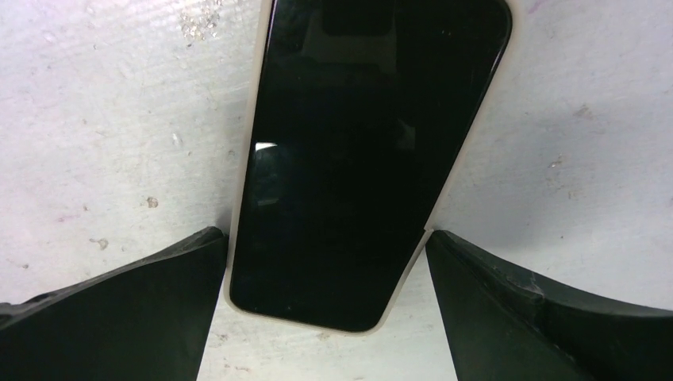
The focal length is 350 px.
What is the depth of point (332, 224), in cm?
13.6
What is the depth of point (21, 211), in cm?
14.8
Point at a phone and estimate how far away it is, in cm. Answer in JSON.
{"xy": [377, 67], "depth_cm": 10.9}
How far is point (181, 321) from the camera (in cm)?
10.3
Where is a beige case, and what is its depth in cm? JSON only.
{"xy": [265, 29], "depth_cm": 10.5}
